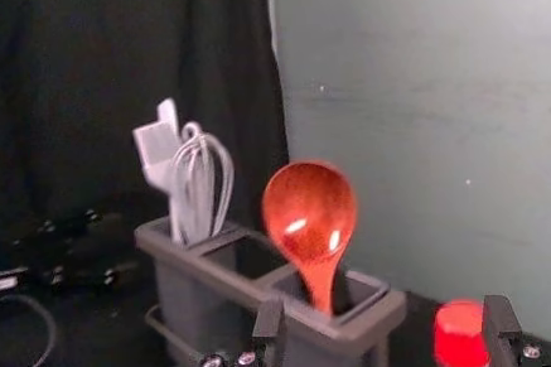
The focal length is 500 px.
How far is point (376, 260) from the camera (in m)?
1.01
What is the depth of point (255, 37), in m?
1.01
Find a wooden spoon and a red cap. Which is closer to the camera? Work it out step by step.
Wooden spoon: pixel (309, 198), depth ~ 33.9 cm
Red cap: pixel (460, 351), depth ~ 25.0 cm
Compare the depths: 25.0 < 33.9
Closer to the camera: red cap
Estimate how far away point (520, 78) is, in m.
0.76
